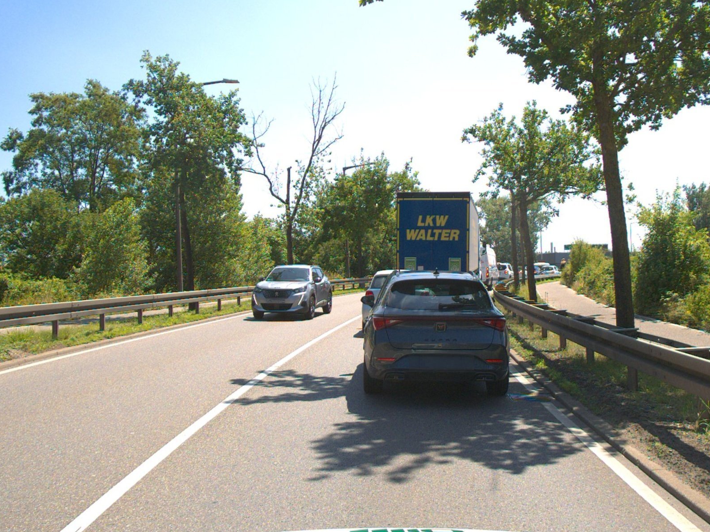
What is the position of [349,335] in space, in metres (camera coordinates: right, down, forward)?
(-0.12, 1.48, 16.26)

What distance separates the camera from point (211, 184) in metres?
24.2

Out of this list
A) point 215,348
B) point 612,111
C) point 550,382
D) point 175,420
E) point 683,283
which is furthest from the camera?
point 683,283

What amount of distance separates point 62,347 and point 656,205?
14958mm

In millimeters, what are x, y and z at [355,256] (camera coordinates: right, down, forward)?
(29, -713, 58452)

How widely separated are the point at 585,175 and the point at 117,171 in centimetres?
3734

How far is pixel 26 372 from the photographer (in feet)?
33.6

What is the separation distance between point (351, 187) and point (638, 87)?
34964 millimetres

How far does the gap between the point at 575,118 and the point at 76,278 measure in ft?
99.3

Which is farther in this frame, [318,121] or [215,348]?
[318,121]

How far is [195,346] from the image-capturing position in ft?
44.9

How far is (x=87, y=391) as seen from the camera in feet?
28.9

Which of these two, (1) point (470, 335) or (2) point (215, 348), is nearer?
(1) point (470, 335)

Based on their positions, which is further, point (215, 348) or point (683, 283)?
point (683, 283)

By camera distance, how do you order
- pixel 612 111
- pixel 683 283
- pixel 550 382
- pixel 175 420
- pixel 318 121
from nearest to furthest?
1. pixel 175 420
2. pixel 550 382
3. pixel 612 111
4. pixel 683 283
5. pixel 318 121

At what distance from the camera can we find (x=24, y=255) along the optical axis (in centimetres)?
4029

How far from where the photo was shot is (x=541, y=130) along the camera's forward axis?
2398cm

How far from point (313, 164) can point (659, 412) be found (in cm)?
2938

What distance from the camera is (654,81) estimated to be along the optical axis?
10782mm

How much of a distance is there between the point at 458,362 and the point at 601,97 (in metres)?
5.27

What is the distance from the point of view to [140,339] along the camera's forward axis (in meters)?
14.8

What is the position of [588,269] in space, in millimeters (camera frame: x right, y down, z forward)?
(11917, 158, 36567)

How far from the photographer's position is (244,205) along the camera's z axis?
3966 centimetres
